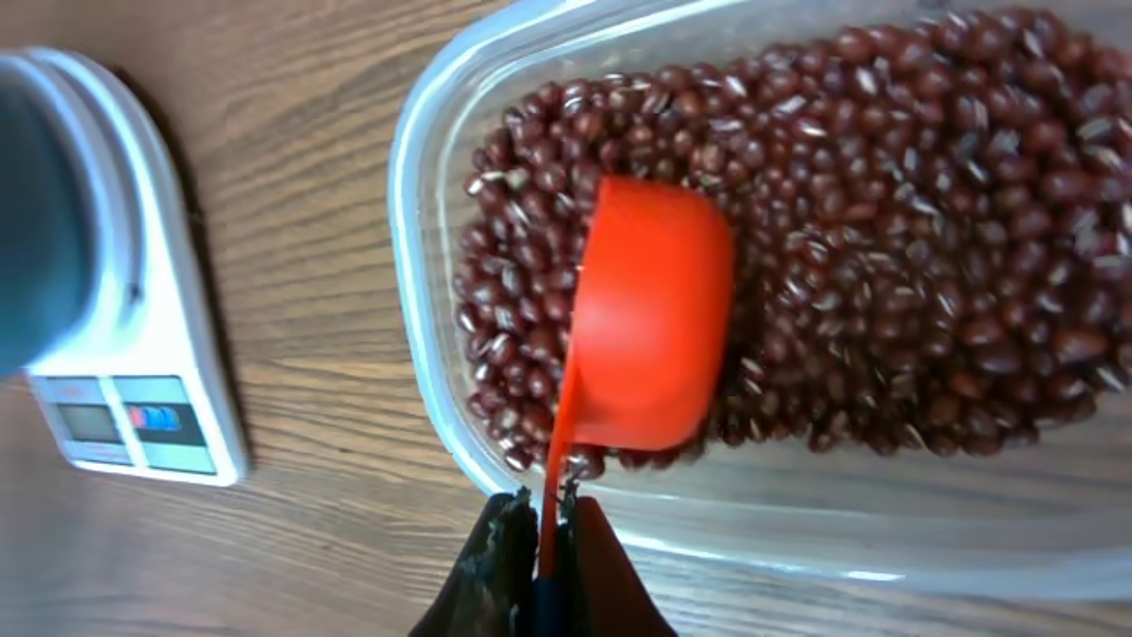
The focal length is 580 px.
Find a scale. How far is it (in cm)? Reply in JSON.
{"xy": [128, 379], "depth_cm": 29.2}
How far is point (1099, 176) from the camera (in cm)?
10.6
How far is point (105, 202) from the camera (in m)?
0.240
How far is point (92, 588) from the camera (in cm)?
40.4
